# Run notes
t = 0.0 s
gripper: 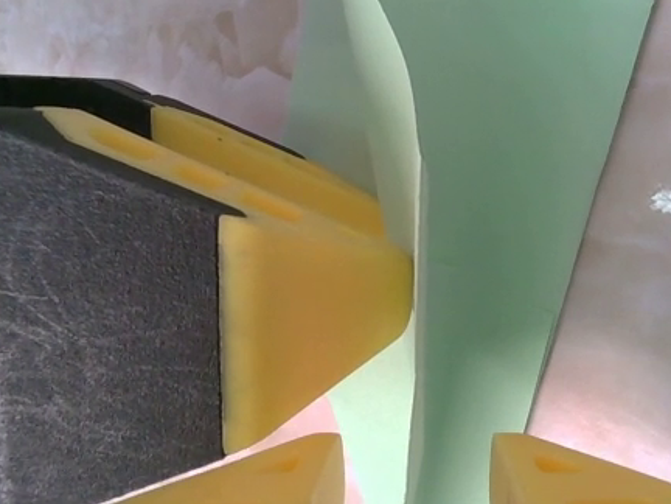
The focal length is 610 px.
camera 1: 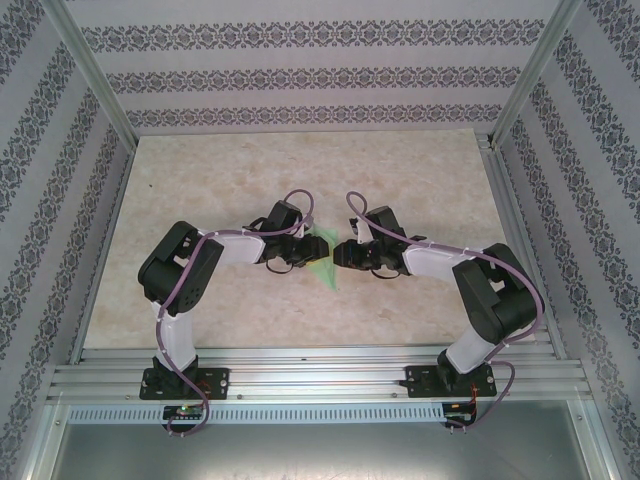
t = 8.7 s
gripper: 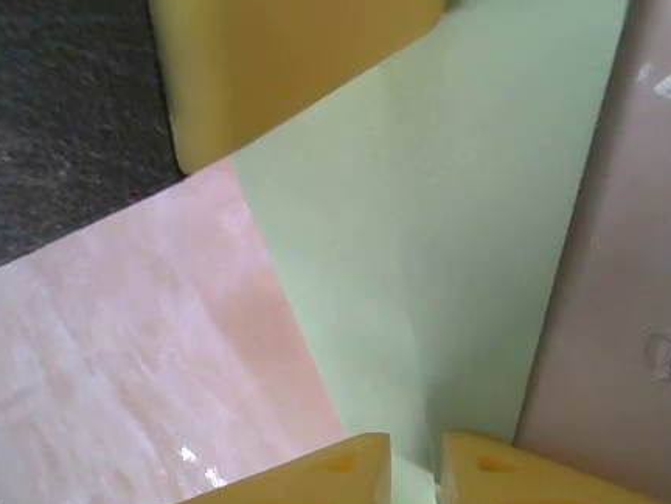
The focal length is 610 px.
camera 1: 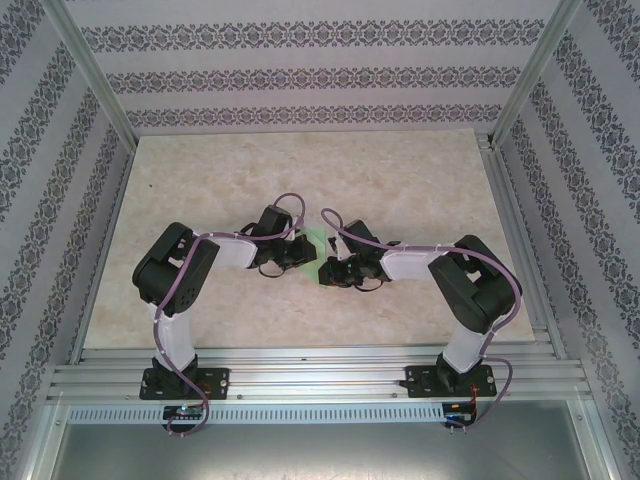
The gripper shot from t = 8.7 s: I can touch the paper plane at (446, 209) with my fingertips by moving 0.1 inches right, 1.5 inches up and 0.4 inches forward.
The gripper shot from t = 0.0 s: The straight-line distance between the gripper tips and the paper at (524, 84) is 2.9 inches.
